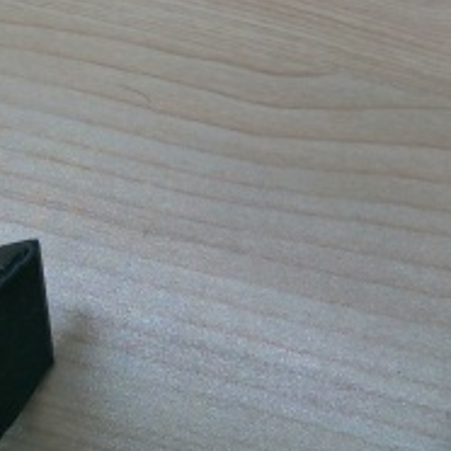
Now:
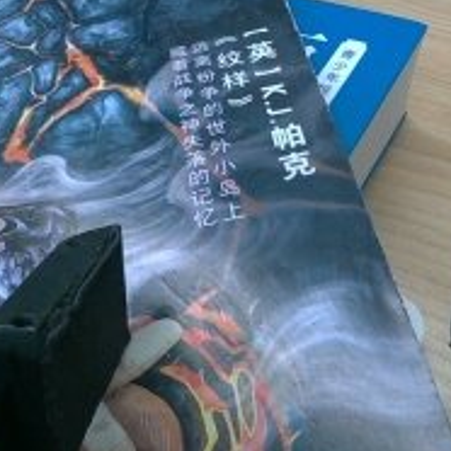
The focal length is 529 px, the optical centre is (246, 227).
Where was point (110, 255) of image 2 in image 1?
on the gripper
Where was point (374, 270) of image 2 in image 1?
out of view
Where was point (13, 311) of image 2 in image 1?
on the gripper
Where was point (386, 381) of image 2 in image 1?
out of view
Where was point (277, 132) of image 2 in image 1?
out of view
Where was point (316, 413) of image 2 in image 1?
out of view
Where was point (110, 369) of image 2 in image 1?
on the gripper
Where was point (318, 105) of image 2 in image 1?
out of view
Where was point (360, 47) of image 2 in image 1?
out of view
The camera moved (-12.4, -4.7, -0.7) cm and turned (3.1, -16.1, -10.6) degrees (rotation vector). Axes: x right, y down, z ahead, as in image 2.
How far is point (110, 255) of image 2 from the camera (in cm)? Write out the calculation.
Match in image 1: it moves with the camera, so can't triangulate
Estimated depth ≈ 8.1 cm
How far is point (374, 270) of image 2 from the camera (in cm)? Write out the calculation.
Match in image 1: out of view, so can't triangulate
Estimated depth ≈ 8.6 cm
